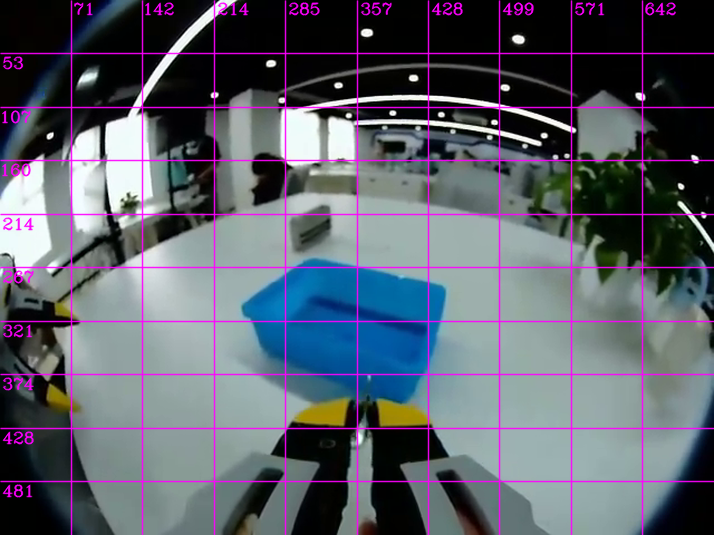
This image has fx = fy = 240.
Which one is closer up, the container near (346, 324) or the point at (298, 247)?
container near (346, 324)
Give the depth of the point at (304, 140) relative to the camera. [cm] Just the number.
488.6
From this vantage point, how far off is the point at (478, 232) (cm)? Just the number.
59.8
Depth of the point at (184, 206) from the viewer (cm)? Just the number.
163.7
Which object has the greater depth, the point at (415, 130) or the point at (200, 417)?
point at (415, 130)
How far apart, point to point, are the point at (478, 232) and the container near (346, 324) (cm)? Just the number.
52.2
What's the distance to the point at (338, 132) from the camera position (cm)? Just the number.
514.9
